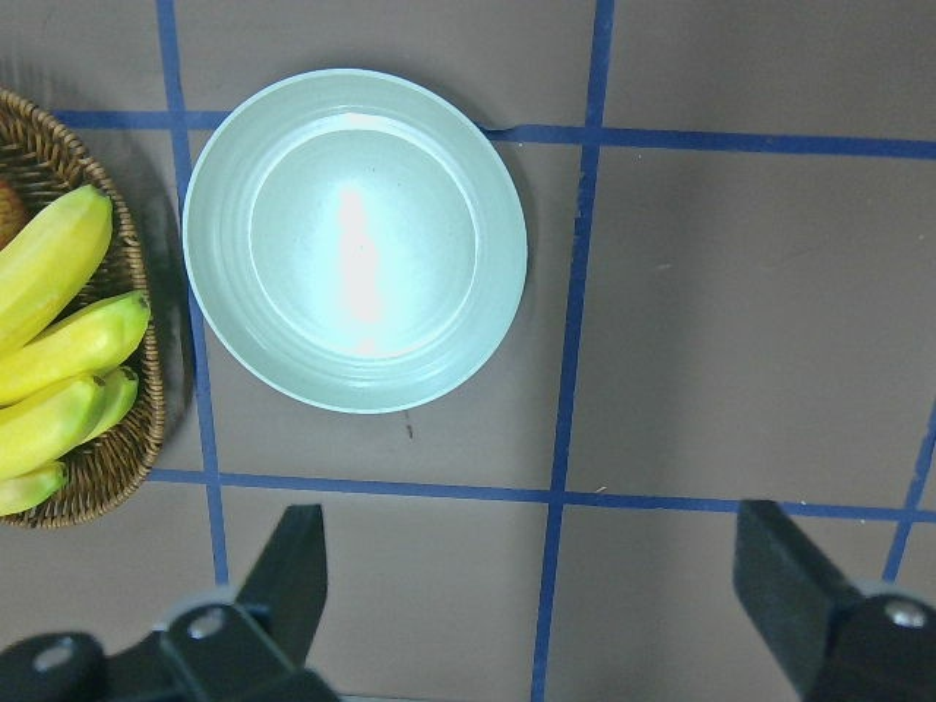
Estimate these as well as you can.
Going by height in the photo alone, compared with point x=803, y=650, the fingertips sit higher.
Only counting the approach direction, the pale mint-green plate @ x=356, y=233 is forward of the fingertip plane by 10 inches.
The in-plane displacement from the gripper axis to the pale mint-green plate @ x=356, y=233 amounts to 4 inches to the left and 2 inches up.
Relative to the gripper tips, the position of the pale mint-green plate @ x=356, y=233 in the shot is higher.
